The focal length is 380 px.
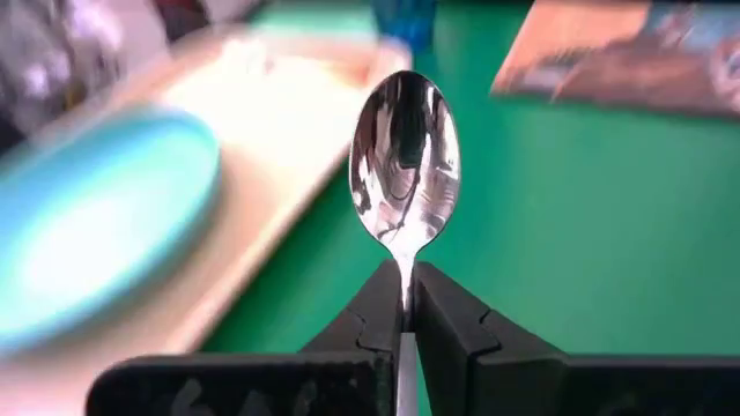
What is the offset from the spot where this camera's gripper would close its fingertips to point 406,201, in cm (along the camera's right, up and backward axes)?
(0.0, 2.2, -0.2)

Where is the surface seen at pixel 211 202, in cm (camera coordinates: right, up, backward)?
(-12.8, 0.7, -29.4)

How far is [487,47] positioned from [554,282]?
0.278m

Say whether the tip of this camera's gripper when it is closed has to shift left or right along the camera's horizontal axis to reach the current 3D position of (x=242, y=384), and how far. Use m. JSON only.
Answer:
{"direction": "left", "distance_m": 0.022}

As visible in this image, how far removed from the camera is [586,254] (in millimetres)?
225

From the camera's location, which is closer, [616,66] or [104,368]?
[104,368]

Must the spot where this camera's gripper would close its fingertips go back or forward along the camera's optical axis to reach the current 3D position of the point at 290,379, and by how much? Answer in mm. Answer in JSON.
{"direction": "back", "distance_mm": 75}

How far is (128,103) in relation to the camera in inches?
17.91

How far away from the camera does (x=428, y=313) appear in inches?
3.21

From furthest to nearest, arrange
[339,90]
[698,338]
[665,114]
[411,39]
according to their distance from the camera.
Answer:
[411,39] > [339,90] > [665,114] > [698,338]

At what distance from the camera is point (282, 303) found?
24.5 cm

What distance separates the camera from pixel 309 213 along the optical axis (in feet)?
0.953

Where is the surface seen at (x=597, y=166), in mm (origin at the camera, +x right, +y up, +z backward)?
(160, 32, -266)

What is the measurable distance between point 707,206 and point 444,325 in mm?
252

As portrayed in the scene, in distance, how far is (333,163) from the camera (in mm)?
288

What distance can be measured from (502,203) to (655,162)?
0.364ft

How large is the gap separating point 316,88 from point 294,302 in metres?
0.247

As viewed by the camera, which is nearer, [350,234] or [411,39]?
[350,234]

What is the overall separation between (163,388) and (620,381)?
43mm

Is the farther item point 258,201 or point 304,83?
point 304,83

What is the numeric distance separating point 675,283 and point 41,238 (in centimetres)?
46.9

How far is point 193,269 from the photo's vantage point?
27.4cm

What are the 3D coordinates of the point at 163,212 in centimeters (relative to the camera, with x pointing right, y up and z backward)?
(-17.4, 0.0, -30.9)

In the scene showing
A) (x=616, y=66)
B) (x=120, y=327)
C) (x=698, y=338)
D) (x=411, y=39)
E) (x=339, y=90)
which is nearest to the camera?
(x=698, y=338)

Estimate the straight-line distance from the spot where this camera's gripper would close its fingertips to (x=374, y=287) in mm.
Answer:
26

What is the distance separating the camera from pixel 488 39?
40.3 cm

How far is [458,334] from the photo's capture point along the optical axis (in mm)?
65
